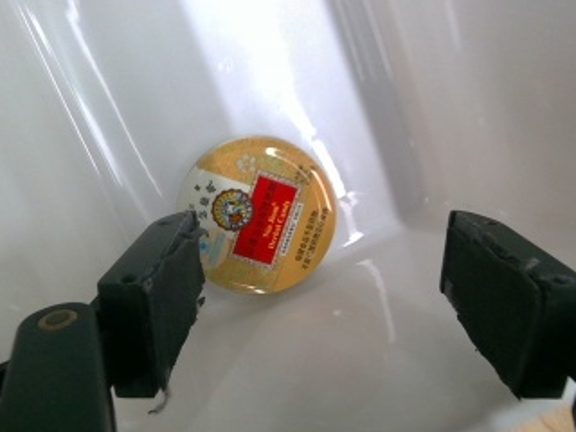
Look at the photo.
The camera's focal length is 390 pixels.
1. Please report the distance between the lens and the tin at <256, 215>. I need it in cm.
Roughly 17.3 cm from the viewpoint.
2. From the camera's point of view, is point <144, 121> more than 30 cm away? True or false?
False.
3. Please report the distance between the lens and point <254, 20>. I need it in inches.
Looks like 7.2 in.
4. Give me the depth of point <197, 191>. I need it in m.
0.170 m from the camera.
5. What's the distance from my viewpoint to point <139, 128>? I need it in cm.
Roughly 18.4 cm.
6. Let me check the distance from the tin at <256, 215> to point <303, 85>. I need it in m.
~0.069 m
